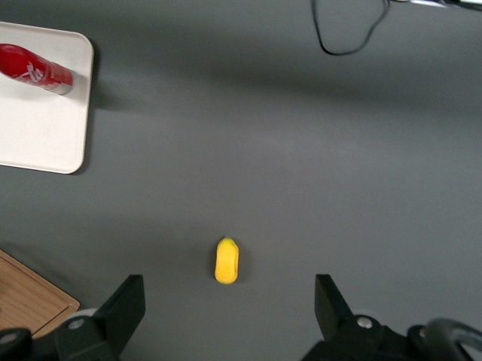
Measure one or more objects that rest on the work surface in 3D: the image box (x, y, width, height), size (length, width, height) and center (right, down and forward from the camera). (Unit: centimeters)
1. yellow oblong object: [215, 238, 24, 46], [7.9, 4.1, 5.2], [-2.6, 15.1, 55.8] cm

